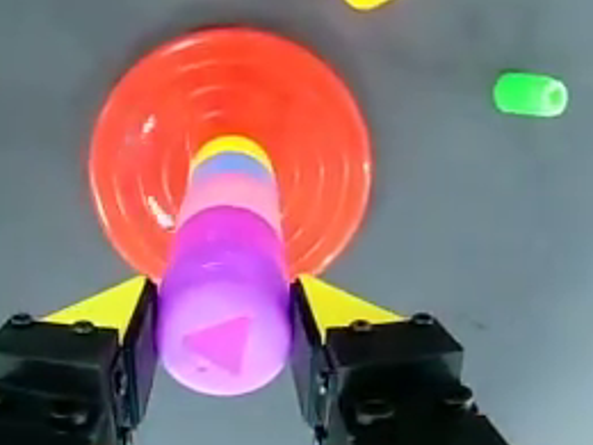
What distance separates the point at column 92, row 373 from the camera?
roughly 0.082 m
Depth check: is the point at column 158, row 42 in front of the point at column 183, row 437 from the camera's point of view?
yes
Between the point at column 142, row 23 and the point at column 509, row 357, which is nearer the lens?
the point at column 142, row 23
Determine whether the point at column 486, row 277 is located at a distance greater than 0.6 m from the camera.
no
